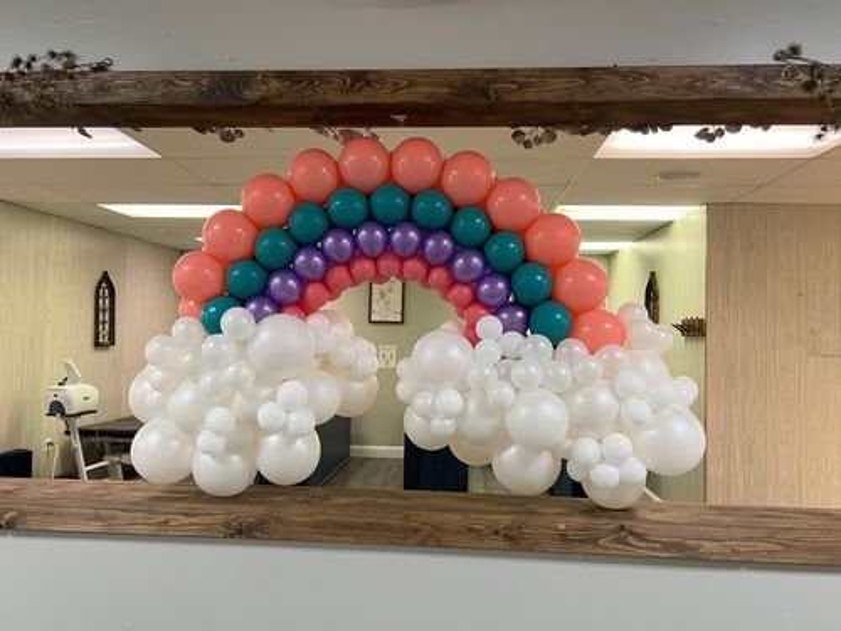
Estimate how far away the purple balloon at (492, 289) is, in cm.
147.7
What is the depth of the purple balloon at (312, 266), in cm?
151.5
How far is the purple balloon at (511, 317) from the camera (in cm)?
147.6
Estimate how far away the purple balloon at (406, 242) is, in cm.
149.3
